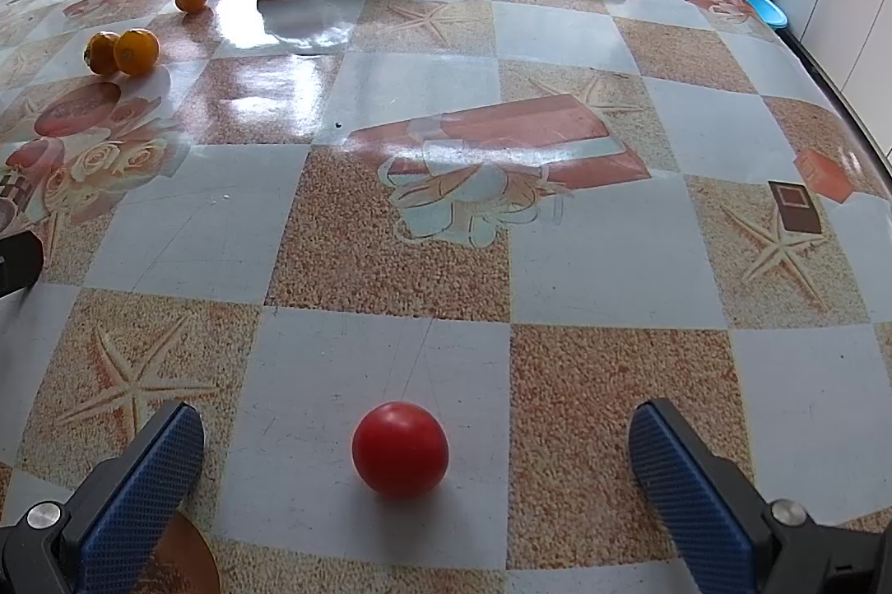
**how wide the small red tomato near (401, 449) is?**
The width across the small red tomato near (401, 449) works out to 1.9 cm.

